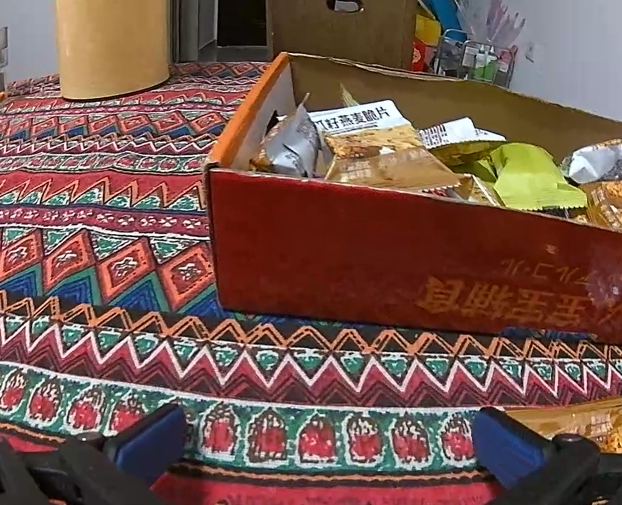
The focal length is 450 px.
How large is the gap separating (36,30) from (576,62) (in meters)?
2.899

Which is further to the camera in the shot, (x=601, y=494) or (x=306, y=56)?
(x=306, y=56)

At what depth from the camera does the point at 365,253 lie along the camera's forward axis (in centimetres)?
17.3

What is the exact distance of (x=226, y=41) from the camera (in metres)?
4.337

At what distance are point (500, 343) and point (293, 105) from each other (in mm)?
250

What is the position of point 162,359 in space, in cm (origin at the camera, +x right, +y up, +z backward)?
(-6.2, -4.3, -17.5)

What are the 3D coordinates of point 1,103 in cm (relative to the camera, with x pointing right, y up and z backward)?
(-41.0, 20.9, -47.1)

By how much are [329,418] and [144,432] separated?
73 mm

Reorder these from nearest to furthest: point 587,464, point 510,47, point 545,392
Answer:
point 587,464, point 545,392, point 510,47

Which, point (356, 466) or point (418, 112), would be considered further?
point (418, 112)

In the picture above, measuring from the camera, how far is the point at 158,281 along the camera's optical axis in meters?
0.212

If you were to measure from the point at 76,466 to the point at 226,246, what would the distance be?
0.112 metres

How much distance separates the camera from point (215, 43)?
4267 millimetres

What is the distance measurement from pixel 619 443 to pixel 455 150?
197mm

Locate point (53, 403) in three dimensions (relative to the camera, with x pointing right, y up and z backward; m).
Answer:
(-0.103, -0.057, -0.150)

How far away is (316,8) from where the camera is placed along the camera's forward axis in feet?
3.242

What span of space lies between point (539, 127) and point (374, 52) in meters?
0.821

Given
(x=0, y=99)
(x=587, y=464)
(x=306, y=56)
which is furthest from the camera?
(x=0, y=99)

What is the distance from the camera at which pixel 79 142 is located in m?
0.355

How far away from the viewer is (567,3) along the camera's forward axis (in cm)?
130.8

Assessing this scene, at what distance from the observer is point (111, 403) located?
0.154 metres

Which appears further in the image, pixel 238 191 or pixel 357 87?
pixel 357 87

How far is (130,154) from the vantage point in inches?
12.89
